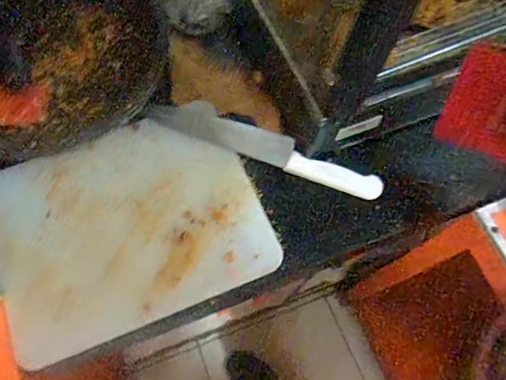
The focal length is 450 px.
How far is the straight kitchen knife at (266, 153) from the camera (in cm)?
65.8
